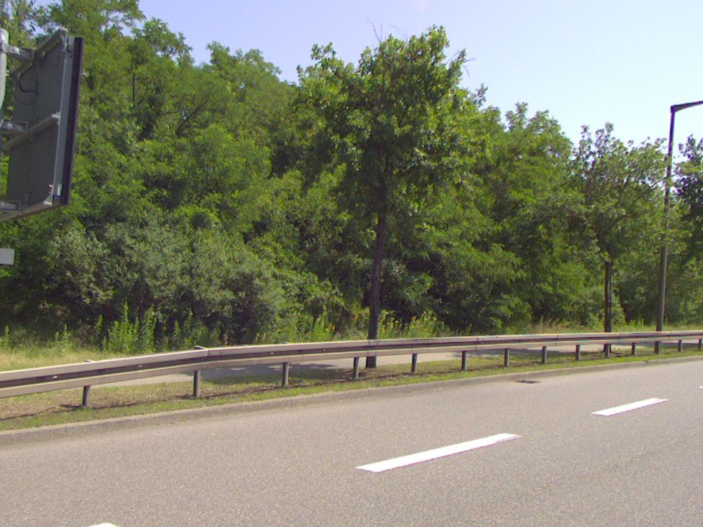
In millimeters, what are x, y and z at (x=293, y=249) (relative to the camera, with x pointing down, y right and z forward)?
(-470, -2050, 24764)

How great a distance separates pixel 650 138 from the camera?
78.5ft

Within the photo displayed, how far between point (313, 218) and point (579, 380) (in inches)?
488

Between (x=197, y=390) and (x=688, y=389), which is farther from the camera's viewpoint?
(x=688, y=389)

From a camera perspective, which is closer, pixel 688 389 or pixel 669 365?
pixel 688 389

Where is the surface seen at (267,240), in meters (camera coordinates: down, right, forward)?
(-0.79, -2.99, 25.06)

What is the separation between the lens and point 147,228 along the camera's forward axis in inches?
718

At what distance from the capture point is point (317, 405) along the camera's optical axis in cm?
1110

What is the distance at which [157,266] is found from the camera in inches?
681

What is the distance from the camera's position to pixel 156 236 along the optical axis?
18.2 metres

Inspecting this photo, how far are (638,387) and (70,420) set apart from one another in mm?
11327

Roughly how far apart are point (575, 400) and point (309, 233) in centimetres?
1968

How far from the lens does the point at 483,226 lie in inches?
1065

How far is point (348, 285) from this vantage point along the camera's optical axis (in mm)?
25147

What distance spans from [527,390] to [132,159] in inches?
476

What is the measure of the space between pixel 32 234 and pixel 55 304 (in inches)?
96.0

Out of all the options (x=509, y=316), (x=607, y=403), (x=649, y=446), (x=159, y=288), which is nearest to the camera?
(x=649, y=446)

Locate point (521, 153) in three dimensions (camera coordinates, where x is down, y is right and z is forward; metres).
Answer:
(-4.15, 6.56, 30.29)

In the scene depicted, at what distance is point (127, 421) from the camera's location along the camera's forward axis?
861 centimetres

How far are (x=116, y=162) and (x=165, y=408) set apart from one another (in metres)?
11.0

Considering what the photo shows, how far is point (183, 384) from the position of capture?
1179cm

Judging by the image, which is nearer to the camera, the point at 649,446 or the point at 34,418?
the point at 34,418

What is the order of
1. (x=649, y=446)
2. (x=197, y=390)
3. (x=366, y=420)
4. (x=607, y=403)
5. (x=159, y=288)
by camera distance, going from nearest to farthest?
(x=649, y=446) < (x=366, y=420) < (x=197, y=390) < (x=607, y=403) < (x=159, y=288)
